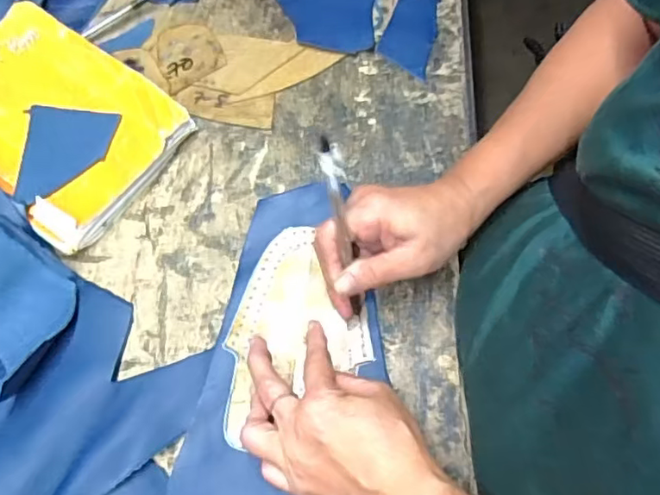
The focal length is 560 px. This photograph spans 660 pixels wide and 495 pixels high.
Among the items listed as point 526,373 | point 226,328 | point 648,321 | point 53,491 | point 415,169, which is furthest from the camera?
point 415,169

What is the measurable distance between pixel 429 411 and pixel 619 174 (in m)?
0.204

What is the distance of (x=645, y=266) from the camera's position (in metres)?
0.241

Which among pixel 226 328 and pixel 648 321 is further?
pixel 226 328

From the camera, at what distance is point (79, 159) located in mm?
442

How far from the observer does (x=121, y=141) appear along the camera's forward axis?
44.4 cm

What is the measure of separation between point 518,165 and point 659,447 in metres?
0.203

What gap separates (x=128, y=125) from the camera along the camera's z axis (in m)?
0.447

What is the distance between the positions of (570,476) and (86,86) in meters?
0.442

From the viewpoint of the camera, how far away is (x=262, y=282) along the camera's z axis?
413 mm

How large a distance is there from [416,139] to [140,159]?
0.220 meters

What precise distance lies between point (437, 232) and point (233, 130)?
8.15 inches

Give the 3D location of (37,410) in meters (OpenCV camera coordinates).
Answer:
(-0.189, 0.105, 0.374)

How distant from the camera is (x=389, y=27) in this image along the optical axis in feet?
1.658

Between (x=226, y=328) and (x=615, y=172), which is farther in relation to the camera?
(x=226, y=328)

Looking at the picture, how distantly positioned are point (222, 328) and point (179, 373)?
0.136ft

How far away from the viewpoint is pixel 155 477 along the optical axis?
369 millimetres

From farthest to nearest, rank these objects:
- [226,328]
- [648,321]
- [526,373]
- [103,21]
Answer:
[103,21] → [226,328] → [526,373] → [648,321]

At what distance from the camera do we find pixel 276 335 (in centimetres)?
39.4

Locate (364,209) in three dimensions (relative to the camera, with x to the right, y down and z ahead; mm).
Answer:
(22, -24, 356)

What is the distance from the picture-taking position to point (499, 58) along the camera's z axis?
136.3 centimetres

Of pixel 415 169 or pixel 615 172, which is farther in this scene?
pixel 415 169

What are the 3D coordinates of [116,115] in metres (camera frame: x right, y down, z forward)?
(-0.170, -0.106, 0.451)
